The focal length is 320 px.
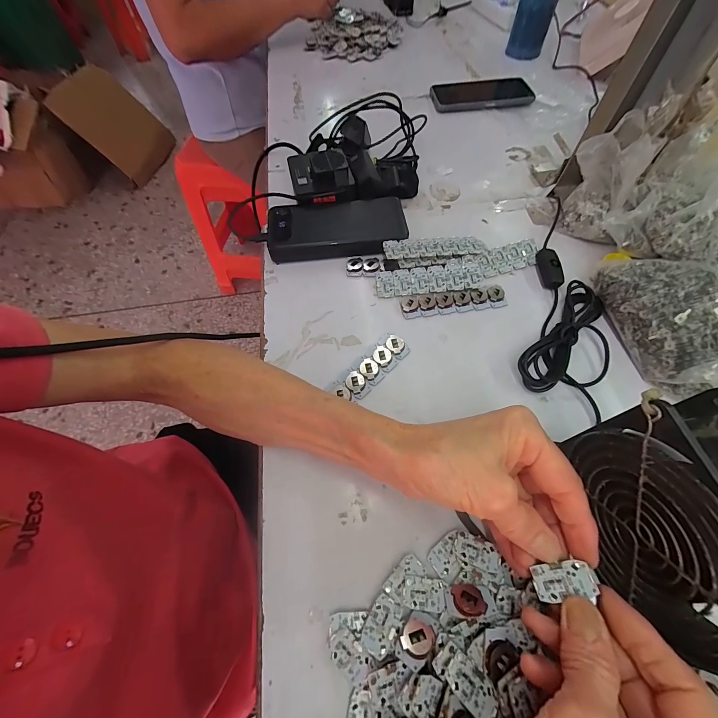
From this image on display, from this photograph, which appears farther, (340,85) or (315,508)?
(340,85)

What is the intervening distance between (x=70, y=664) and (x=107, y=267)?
6.081ft

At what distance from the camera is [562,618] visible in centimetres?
16.8

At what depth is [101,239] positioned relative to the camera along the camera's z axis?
1638 mm

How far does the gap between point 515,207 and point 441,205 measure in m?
0.094

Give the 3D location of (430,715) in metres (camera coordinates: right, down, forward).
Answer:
(0.039, 0.192, 0.174)

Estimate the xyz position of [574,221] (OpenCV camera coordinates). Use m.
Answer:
(0.242, -0.154, 0.364)

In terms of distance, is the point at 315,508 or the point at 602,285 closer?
the point at 315,508

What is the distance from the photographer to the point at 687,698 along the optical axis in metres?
0.132

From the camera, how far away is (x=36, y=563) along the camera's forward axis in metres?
0.179

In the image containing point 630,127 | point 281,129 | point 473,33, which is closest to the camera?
point 630,127

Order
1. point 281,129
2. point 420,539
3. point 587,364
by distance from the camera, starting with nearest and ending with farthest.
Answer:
point 420,539 → point 587,364 → point 281,129

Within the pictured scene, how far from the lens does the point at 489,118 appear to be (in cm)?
51.9

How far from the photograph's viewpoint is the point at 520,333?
0.313m

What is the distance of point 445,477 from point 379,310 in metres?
0.197

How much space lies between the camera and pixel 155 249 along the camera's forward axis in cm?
160.1

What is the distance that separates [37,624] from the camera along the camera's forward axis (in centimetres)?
17.2

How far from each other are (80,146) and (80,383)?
2263 millimetres

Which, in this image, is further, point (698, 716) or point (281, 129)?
point (281, 129)

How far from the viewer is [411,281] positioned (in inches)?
13.32

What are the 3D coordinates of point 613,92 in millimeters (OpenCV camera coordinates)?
(278, -291, 354)

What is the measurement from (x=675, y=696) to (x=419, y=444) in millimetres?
143

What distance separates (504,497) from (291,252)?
0.308m
